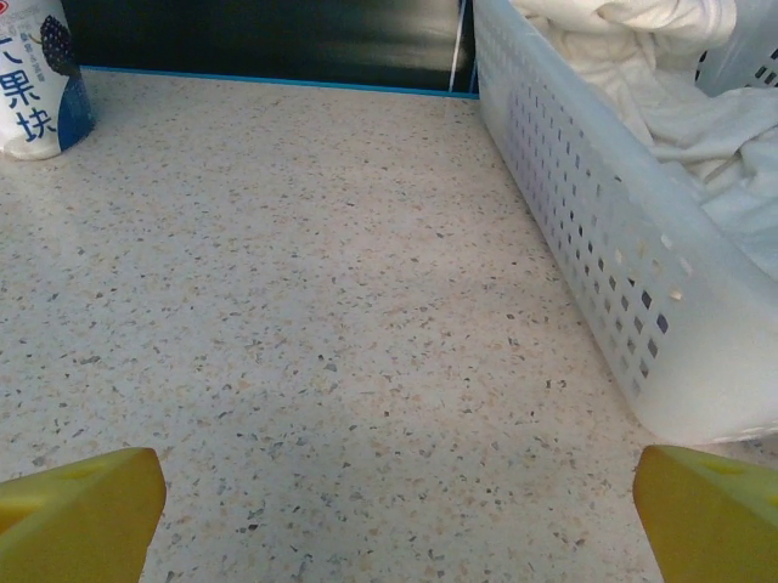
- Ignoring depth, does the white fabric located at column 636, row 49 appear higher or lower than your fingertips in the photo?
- In the photo, the white fabric located at column 636, row 49 appears higher than the fingertips.
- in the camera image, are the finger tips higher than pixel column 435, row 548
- Yes.
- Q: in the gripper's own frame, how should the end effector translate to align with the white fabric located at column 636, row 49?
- Move 0.173 m to the right and 0.082 m up to align with the white fabric.
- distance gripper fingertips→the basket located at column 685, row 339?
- 0.108 m, roughly.
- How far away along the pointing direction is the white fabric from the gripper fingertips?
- About 0.314 m along the axis.
